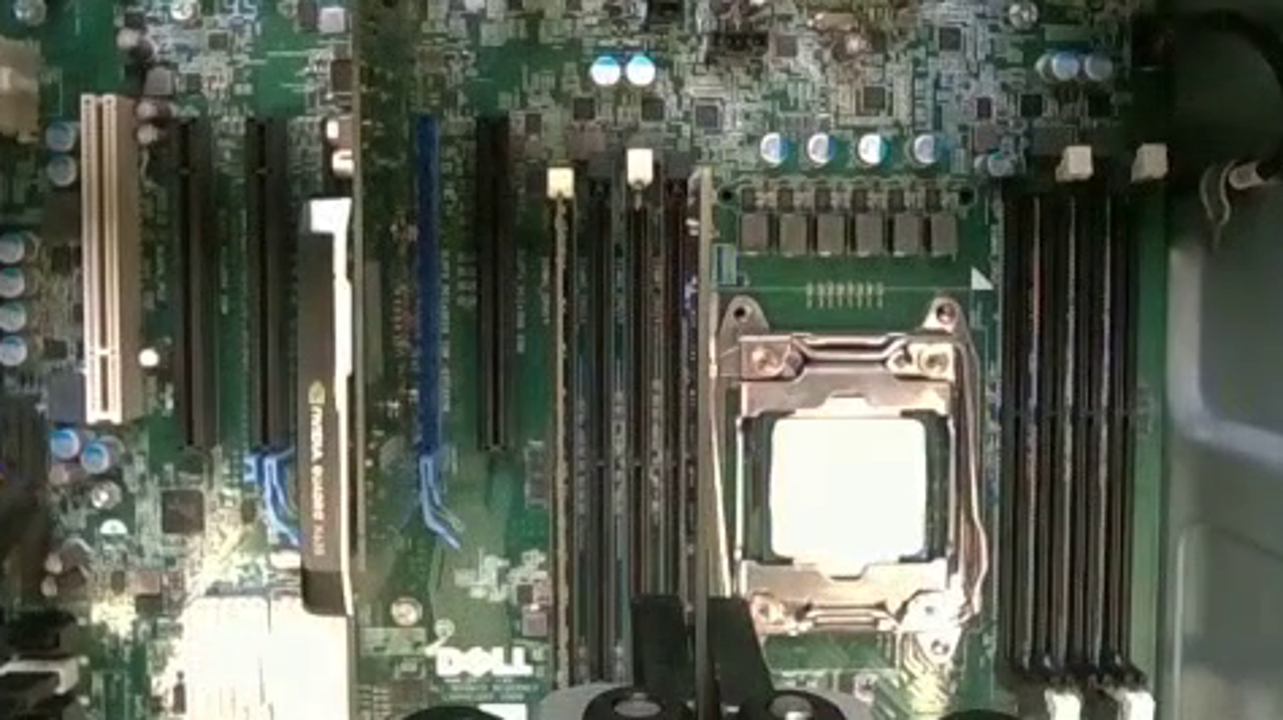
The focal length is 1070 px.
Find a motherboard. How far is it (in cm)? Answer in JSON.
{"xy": [458, 309], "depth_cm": 29.2}
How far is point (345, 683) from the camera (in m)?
0.288
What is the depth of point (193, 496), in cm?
29.2
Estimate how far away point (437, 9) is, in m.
0.289
